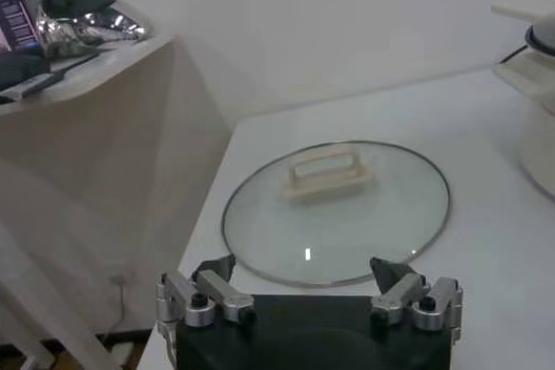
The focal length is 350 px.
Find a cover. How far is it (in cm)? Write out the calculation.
Position in the image: (336, 210)
Edges: (221, 225), (451, 202)
Span in the image = √((451 − 221)² + (225 − 202)²) = 231 px
Physical span ≈ 27.7 cm
Depth = focal length × physical span ÷ span in the image = 350 × 27.7 ÷ 231 = 42.0 cm
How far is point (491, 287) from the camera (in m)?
0.292
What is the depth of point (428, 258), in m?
0.333
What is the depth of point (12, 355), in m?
1.286
